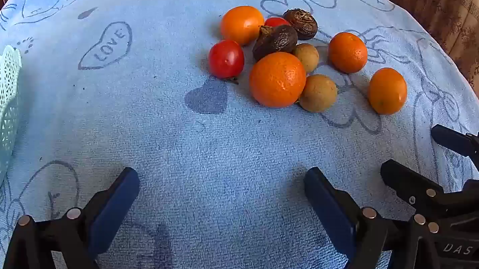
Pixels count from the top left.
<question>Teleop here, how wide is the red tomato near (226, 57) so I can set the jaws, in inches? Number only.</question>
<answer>1.0</answer>
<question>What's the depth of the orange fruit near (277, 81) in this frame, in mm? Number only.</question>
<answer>118</answer>
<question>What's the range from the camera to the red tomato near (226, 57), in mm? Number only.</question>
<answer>140</answer>
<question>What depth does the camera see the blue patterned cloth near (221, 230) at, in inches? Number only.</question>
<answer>3.7</answer>
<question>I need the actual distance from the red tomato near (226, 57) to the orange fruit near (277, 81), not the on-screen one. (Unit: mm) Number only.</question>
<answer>42</answer>
